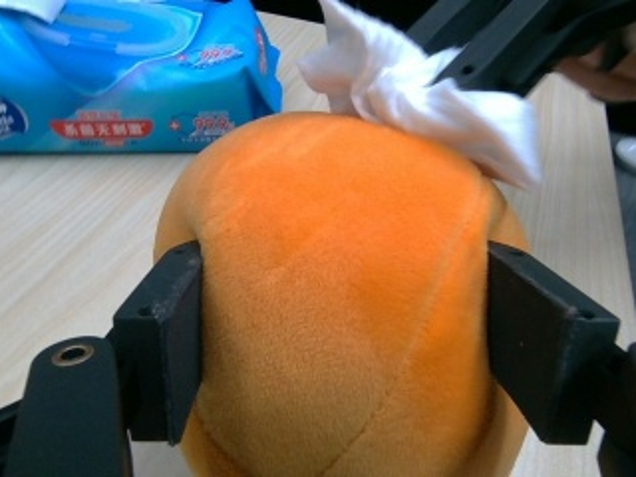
Taking depth into account, the spot at 199,368 and the orange plush at 340,299 are 3.0 cm apart.
Along the camera's viewing axis, the orange plush at 340,299 is 7.6 cm out.
Comparing the spot at 22,368 with the spot at 477,315, the nearer to the camera is the spot at 477,315.
Checking the spot at 199,368 against the spot at 171,18, the one with less depth is the spot at 199,368.
